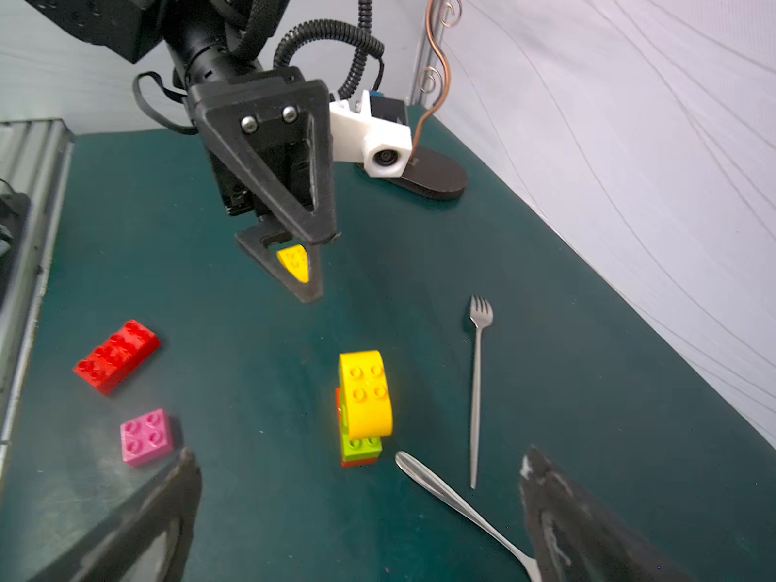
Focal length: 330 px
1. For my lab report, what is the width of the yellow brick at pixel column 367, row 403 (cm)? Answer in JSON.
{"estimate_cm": 3.6}
